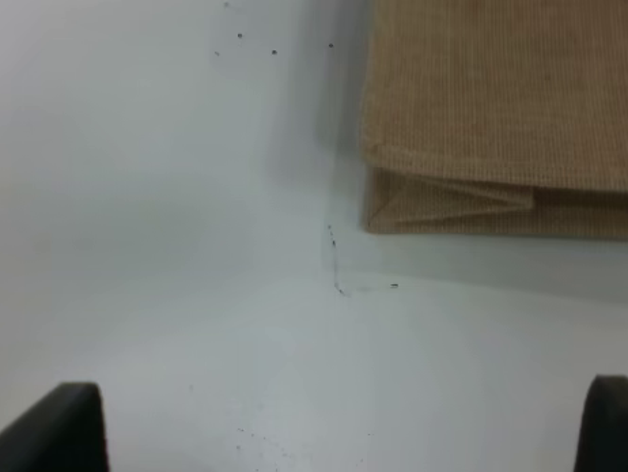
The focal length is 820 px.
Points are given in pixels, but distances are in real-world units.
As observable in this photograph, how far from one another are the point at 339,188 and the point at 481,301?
0.089m

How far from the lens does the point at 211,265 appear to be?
15.20 inches

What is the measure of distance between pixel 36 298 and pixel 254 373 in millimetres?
108

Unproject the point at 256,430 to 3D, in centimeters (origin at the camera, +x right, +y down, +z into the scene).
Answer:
(-2.4, 8.1, 34.6)

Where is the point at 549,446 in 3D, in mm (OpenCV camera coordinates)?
(96, 86, 340)

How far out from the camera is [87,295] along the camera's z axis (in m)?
0.379

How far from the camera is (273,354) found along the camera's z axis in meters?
0.363

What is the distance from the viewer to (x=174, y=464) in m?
0.340

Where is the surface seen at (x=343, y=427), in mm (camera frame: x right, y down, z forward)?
(12, 80, 345)

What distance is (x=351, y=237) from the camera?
15.50 inches

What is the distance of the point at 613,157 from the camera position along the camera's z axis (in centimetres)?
33.4

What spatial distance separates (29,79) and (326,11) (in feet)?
0.552

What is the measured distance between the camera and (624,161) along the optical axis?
333 millimetres

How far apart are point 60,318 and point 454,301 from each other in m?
0.178

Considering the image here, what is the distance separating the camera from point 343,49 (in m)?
0.456

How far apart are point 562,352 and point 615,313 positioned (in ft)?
0.106

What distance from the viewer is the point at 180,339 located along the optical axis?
367mm

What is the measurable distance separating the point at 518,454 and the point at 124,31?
305mm
